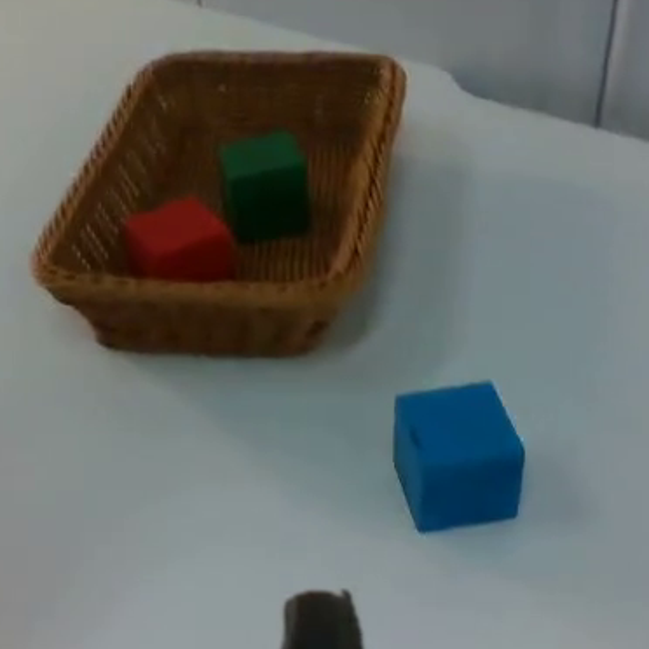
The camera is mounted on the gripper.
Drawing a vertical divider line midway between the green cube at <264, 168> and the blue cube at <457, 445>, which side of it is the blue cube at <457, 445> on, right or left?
right
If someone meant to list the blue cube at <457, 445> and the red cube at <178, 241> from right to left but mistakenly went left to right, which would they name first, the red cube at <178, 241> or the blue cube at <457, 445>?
the red cube
